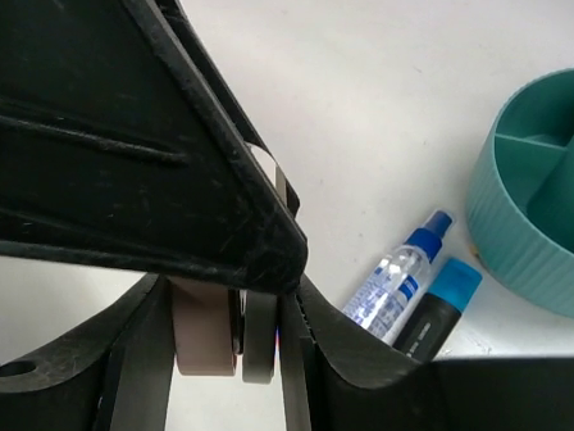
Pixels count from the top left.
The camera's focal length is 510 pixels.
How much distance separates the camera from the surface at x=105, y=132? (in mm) 94 millimeters
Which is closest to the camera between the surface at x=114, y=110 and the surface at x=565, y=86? the surface at x=114, y=110
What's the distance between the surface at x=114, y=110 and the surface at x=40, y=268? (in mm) 347 millimeters
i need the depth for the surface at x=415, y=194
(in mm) 405 millimeters
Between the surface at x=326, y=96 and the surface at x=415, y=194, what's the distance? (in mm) 123 millimeters
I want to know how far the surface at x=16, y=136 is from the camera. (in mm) 89 millimeters
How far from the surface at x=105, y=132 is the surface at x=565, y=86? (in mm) 338 millimeters
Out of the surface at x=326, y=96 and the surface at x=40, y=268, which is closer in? the surface at x=40, y=268
